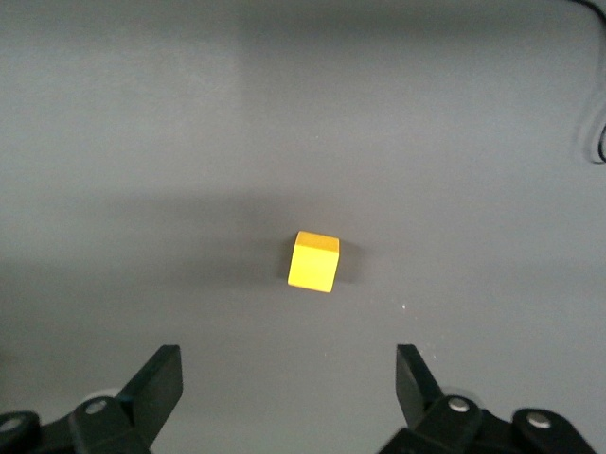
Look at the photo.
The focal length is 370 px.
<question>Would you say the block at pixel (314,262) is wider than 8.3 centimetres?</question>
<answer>Nope</answer>
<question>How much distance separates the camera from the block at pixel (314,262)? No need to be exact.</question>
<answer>It's about 40 centimetres away.</answer>
